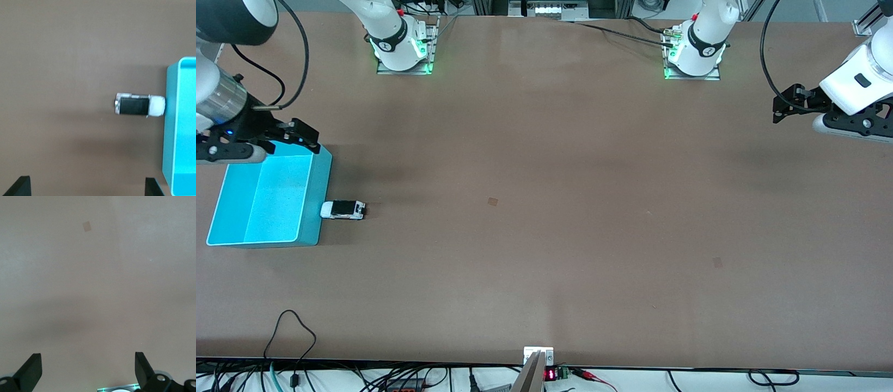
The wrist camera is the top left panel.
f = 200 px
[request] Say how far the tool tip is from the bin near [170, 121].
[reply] 14.0 inches
